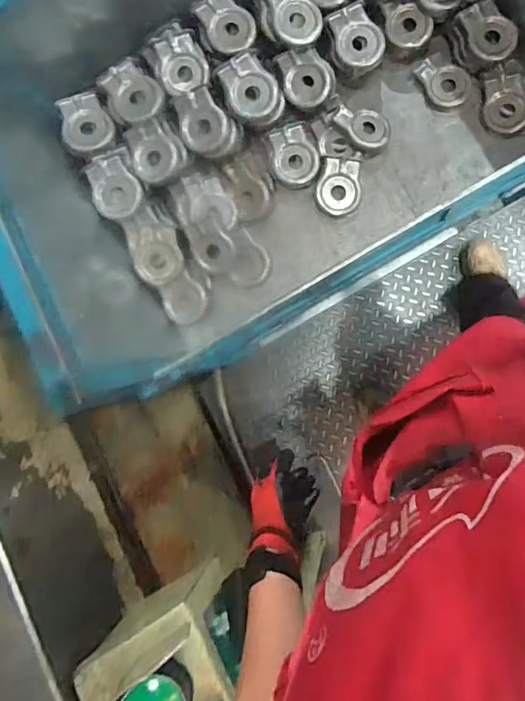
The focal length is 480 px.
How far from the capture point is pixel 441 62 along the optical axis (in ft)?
2.801

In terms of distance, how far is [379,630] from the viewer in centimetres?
24.2

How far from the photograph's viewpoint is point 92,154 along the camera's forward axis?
91.1 cm

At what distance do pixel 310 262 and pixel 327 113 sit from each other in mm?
310

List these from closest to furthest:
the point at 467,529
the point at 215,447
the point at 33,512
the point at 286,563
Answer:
the point at 467,529
the point at 286,563
the point at 33,512
the point at 215,447

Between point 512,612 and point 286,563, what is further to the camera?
point 286,563

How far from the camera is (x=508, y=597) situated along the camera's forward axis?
20.6cm

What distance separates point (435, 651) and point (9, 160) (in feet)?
2.740

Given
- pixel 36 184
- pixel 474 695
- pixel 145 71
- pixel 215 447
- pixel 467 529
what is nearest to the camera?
pixel 474 695

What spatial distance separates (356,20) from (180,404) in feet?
2.964

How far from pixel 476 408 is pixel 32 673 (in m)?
0.580

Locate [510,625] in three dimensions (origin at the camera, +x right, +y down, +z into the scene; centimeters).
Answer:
(9.8, 10.0, 19.9)

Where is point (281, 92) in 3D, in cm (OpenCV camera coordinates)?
(3.6, -50.4, 83.5)

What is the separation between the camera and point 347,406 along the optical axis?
4.184ft

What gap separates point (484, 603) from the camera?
0.697 feet

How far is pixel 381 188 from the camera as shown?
0.908 meters

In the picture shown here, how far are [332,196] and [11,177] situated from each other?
1.825ft

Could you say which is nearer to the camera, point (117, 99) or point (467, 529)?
point (467, 529)

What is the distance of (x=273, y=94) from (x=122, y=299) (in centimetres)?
46.8

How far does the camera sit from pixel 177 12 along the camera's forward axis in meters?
0.859

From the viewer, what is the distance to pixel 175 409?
1.145 meters

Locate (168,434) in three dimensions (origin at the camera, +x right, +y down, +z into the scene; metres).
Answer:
(-0.178, 0.145, 1.077)

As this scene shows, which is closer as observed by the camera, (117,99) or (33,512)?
(33,512)
